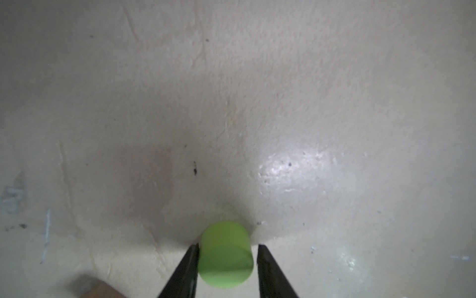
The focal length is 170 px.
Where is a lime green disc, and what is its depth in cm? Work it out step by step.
Pixel: (225, 261)
Opposite edges: (199, 254), (252, 254)
Size in the image = 252 − 199 = 53 px
True size ≈ 2.7 cm
Depth = focal length × true size ÷ size in the image = 170 × 2.7 ÷ 53 = 8.7 cm
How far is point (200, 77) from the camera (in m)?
0.074
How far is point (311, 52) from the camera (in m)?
0.073
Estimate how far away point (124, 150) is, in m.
0.082
